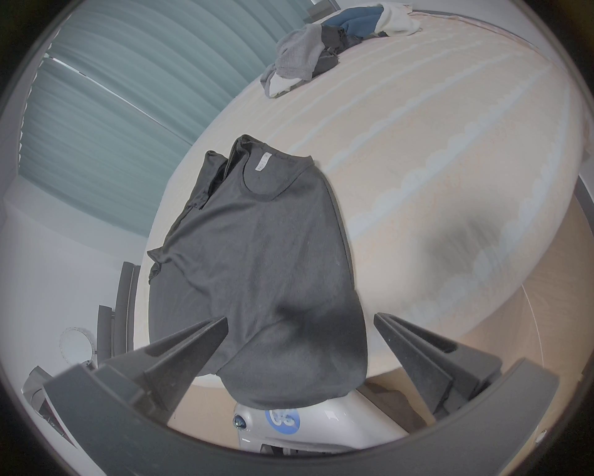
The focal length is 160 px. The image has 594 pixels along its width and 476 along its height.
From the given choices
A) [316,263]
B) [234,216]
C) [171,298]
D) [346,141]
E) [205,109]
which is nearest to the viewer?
[316,263]

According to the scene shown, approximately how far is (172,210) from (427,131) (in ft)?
2.396

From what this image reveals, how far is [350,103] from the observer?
17.2cm

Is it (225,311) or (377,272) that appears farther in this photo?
(225,311)

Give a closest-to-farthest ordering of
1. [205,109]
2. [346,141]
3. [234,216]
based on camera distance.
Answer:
[346,141]
[234,216]
[205,109]

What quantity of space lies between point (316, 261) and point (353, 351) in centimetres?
7.2

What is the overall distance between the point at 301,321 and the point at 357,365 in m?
0.052

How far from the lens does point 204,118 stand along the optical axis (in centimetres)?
112.4

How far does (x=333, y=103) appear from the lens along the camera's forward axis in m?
0.191

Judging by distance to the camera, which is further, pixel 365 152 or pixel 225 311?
pixel 225 311

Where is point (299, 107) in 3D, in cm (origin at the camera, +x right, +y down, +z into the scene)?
(0.5, -23.5, 24.0)

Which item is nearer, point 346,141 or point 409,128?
point 409,128

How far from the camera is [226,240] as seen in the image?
0.690ft

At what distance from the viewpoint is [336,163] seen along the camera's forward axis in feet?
0.497

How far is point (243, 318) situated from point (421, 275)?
0.519 ft

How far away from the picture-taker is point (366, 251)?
0.361ft

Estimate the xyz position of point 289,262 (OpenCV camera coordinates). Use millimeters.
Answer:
(-6, 22, 141)

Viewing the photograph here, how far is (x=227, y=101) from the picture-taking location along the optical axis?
1.082 m

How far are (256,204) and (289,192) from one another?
0.052 meters

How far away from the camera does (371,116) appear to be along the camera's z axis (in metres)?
0.146

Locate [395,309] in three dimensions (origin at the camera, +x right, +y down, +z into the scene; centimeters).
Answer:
(6.5, 4.6, 8.9)

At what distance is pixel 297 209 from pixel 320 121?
141mm

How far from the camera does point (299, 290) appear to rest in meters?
0.125
